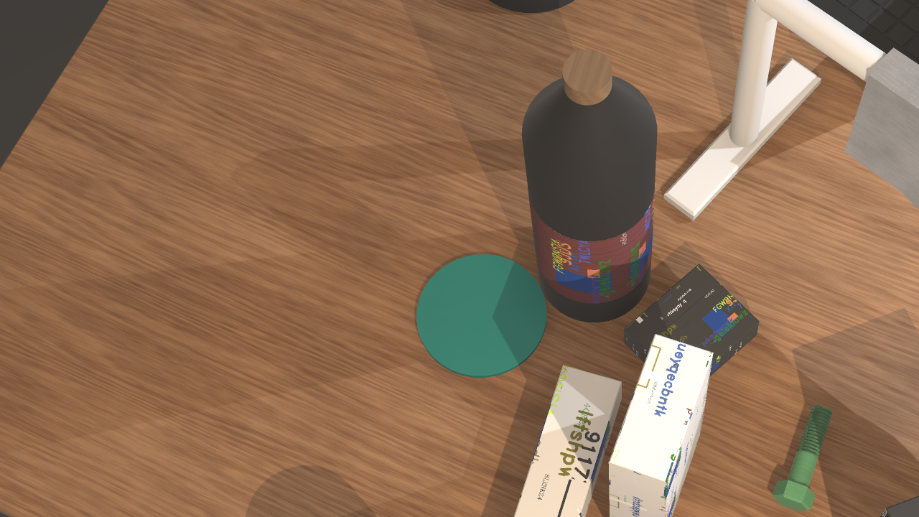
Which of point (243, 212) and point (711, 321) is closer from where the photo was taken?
point (711, 321)

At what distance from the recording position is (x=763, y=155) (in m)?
1.294

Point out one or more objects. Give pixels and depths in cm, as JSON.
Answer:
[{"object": "box", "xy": [695, 319], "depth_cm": 121.2}, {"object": "coaster", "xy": [482, 316], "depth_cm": 125.7}]

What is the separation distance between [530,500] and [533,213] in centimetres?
20.6

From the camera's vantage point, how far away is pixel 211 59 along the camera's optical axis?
4.513 ft

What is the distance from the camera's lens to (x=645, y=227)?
113.5 cm

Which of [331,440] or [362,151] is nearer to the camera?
[331,440]

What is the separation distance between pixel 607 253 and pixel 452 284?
0.585ft

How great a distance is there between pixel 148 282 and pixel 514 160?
310mm

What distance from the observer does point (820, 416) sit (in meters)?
1.185

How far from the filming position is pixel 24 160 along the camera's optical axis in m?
1.353

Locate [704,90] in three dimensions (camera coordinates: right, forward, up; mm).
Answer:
(200, 1322, 137)

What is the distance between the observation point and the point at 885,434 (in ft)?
3.923

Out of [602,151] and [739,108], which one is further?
[739,108]

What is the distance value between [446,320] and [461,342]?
0.071 ft

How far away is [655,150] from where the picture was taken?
1.053 m

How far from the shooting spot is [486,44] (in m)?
1.357

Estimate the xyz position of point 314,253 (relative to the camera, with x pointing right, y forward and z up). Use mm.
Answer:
(-115, 1295, 4)
